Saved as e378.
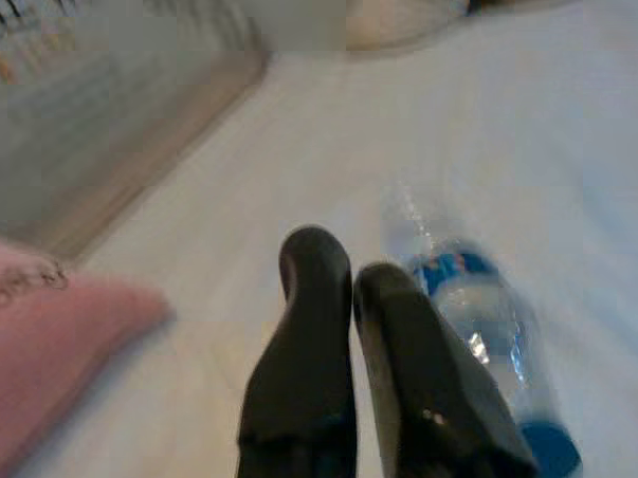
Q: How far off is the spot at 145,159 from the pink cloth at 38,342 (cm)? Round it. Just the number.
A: 44
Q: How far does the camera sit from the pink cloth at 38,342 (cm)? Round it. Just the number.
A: 26
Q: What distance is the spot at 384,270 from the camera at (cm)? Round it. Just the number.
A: 9
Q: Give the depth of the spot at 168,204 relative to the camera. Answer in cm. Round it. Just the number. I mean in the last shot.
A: 54
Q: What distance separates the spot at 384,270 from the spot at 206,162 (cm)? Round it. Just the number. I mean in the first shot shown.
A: 57
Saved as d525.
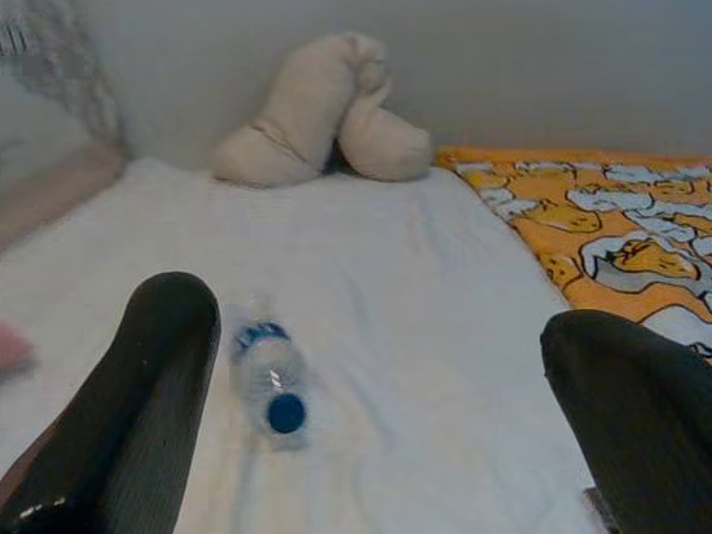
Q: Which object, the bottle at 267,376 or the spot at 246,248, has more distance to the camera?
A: spot at 246,248
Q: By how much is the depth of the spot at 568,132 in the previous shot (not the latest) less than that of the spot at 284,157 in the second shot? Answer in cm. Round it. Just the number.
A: 68
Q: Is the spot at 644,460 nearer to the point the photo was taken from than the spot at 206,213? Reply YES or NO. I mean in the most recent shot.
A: YES
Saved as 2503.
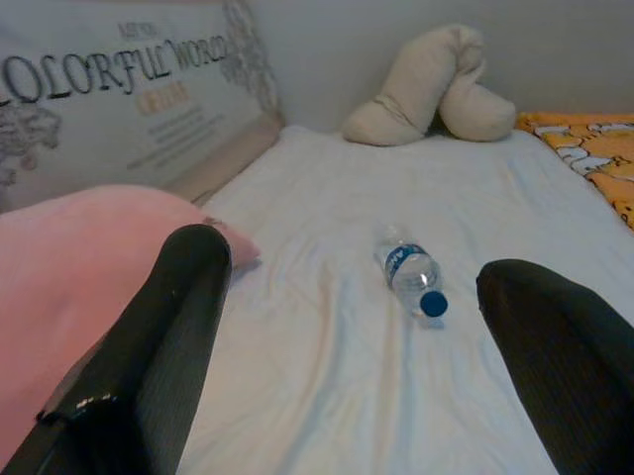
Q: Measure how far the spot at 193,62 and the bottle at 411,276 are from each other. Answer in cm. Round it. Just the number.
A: 73
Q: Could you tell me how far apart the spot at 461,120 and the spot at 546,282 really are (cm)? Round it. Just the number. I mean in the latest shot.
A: 112
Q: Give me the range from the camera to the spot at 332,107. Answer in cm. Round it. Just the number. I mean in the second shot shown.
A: 109
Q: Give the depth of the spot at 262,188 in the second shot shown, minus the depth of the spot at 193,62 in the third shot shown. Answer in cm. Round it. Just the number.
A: 16
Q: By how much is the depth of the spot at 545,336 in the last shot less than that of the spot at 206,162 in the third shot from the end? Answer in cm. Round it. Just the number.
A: 54
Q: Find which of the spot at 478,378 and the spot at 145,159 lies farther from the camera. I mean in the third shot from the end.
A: spot at 145,159
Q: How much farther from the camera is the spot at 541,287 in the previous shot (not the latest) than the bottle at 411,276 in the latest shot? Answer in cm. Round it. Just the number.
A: 18
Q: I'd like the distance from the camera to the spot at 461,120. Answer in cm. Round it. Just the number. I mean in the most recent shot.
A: 109
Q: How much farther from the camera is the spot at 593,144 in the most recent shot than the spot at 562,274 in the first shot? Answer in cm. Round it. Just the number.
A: 71
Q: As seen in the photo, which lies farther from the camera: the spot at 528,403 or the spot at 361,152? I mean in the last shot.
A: spot at 361,152
